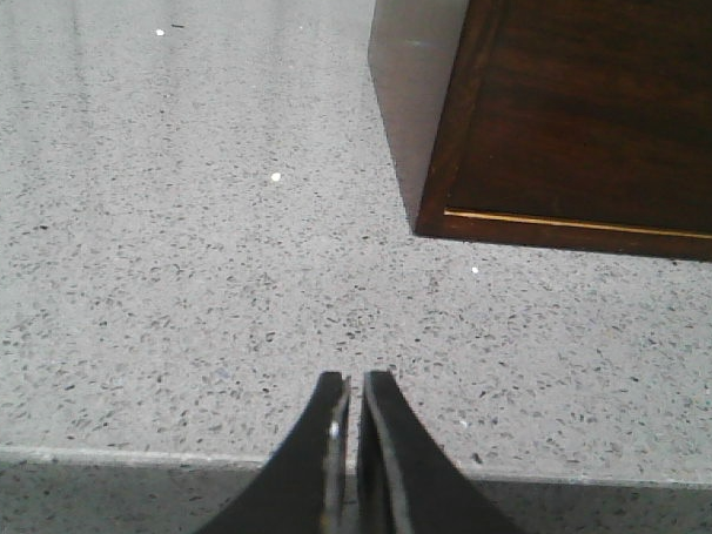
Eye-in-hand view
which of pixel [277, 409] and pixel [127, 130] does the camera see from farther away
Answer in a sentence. Pixel [127, 130] is farther.
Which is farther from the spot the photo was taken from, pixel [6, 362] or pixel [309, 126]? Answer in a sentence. Pixel [309, 126] is the farther one.
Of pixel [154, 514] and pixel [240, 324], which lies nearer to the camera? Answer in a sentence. Pixel [154, 514] sits closer.
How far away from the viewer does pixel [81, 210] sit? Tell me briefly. 229 millimetres.
